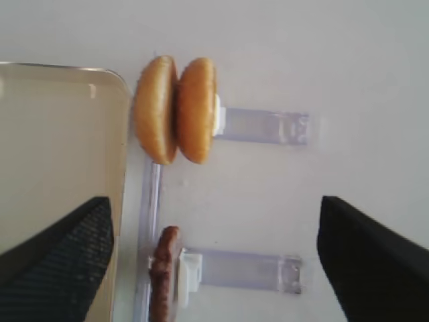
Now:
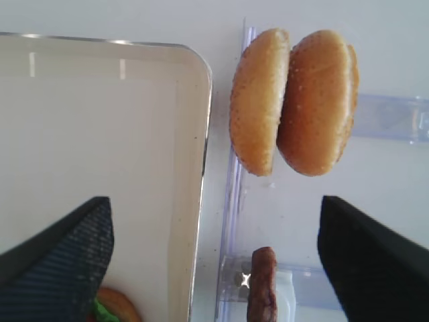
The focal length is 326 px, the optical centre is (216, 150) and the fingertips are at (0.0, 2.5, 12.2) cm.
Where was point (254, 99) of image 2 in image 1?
[144, 100]
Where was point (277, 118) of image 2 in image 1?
[160, 113]
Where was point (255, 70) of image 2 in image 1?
[145, 80]
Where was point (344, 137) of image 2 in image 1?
[210, 128]
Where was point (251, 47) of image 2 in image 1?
[147, 67]
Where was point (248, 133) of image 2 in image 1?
[142, 125]
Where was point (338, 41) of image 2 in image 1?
[205, 63]
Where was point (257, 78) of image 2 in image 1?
[146, 86]
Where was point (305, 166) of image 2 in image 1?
[190, 152]
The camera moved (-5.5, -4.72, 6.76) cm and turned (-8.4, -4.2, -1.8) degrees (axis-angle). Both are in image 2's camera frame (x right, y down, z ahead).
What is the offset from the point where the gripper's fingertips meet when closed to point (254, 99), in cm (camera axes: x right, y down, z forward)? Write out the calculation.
Same point in image 1: (144, 100)
Lens distortion: small
Without the rotation = (144, 100) rotated by (8.4, 4.2, 1.8) degrees = (169, 49)
Disparity in x = 169 − 254 = -85 px
Pixels from centre = 169 − 216 = -47 px
Depth = (focal length × move right − pixels from centre × move ahead) ÷ disparity = (326 × (-5.5) − (-47) × 6.76) ÷ (-85) = (-1793 − (-317.72)) ÷ (-85) = -1475.28 ÷ (-85) = 17.4 cm
Right of the camera = (x − centre x) × depth ÷ focal length = (254 − 216) × 17.4 ÷ 326 = 2.0 cm
Down from the camera = (y − centre y) × depth ÷ focal length = (99 − 150) × 17.4 ÷ 326 = -2.7 cm
From the fingertips = (right, down, depth) − fingertips = (2.0, -2.7, 17.4) − (0.0, 2.5, 12.2) = (2.0, -5.2, 5.2) cm
Between the fingers? no
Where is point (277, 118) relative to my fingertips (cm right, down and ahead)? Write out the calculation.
Same point in image 1: (160, 113)
Lens distortion: small
Without the rotation = (160, 113) rotated by (8.4, 4.2, 1.8) degrees = (185, 63)
Disparity in x = 185 − 277 = -92 px
Pixels from centre = 185 − 216 = -31 px
Depth = (focal length × move right − pixels from centre × move ahead) ÷ disparity = (326 × (-5.5) − (-31) × 6.76) ÷ (-92) = (-1793 − (-209.56)) ÷ (-92) = -1583.44 ÷ (-92) = 17.2 cm
Right of the camera = (x − centre x) × depth ÷ focal length = (277 − 216) × 17.2 ÷ 326 = 3.2 cm
Down from the camera = (y − centre y) × depth ÷ focal length = (118 − 150) × 17.2 ÷ 326 = -1.7 cm
From the fingertips = (right, down, depth) − fingertips = (3.2, -1.7, 17.2) − (0.0, 2.5, 12.2) = (3.2, -4.2, 5.0) cm
Between the fingers? no
